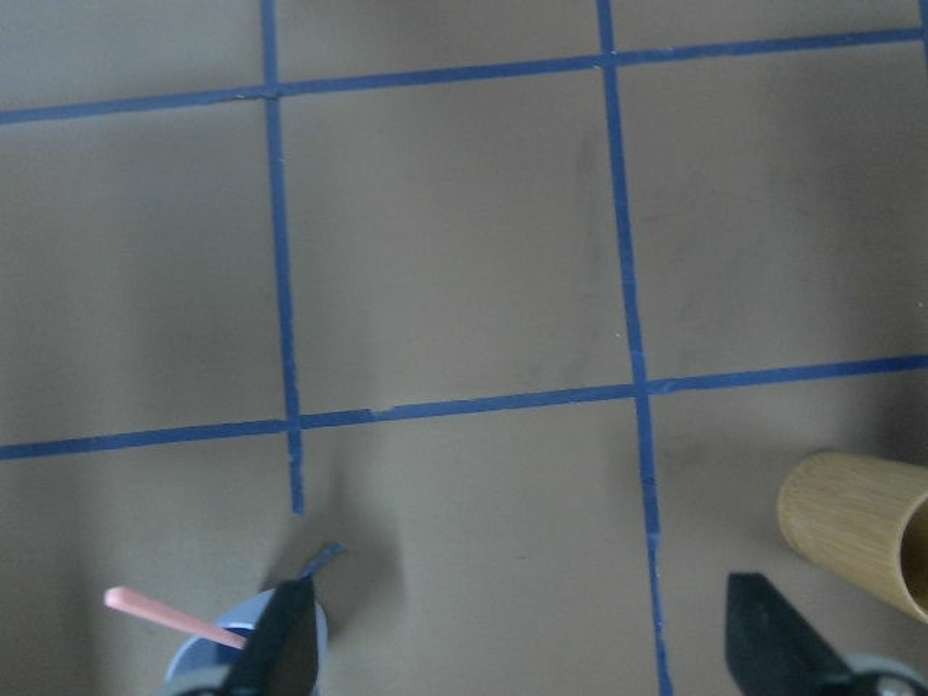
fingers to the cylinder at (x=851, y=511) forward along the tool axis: 22.2 cm
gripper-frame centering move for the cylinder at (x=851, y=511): Right: 21.0 cm, then down: 5.7 cm
